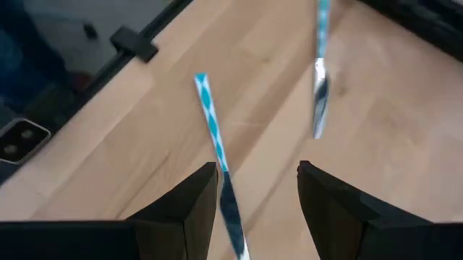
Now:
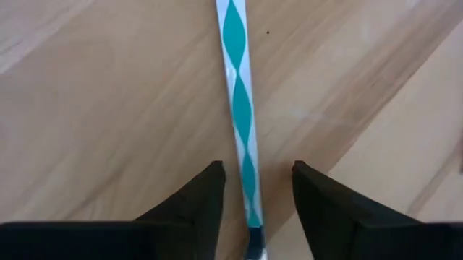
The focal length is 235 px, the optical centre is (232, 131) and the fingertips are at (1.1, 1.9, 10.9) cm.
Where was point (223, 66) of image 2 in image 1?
[202, 111]
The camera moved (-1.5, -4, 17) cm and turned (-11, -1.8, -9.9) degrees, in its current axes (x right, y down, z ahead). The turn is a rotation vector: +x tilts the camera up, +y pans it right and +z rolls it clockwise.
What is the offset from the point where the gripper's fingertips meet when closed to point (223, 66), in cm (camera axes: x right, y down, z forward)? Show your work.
In image 1: (202, 111)
Lens distortion: small
Corrected for the turn = (202, 111) rotated by (11, 1.8, 9.9) degrees = (216, 60)
Parallax in x = 216 − 223 = -7 px, too small to triangulate
Depth ≈ 10.3 cm
Right of the camera = (x − centre x) × depth ÷ focal length = (223 − 232) × 10.3 ÷ 235 = -0.4 cm
Down from the camera = (y − centre y) × depth ÷ focal length = (66 − 131) × 10.3 ÷ 235 = -2.8 cm
Offset = (right, down, depth) − fingertips = (-0.4, -2.8, 10.3) − (1.1, 1.9, 10.9) = (-1.5, -4.7, -0.6) cm
Between the fingers? no
